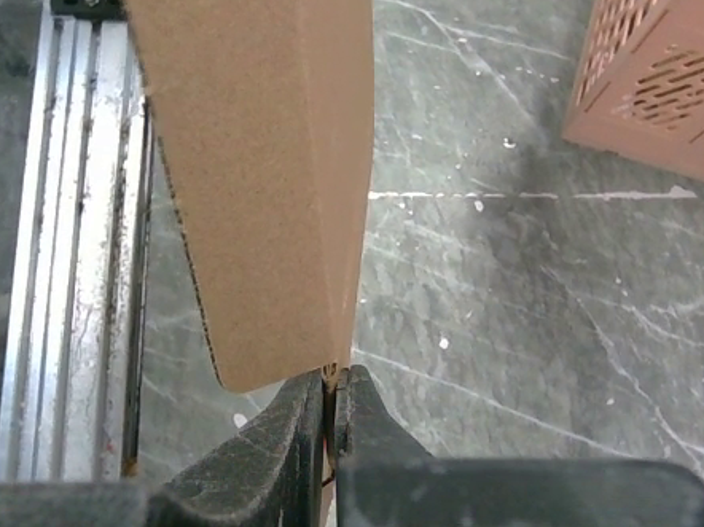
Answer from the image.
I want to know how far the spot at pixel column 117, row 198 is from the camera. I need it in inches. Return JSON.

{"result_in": 19.3}

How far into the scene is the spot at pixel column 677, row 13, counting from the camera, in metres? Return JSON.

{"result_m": 0.349}

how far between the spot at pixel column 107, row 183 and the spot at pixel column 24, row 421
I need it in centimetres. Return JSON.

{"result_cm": 18.6}

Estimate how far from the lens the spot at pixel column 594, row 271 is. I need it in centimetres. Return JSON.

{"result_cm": 48.1}

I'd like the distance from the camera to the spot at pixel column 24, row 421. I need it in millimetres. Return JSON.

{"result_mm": 443}

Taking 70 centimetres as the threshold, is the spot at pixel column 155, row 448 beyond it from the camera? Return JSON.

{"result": false}

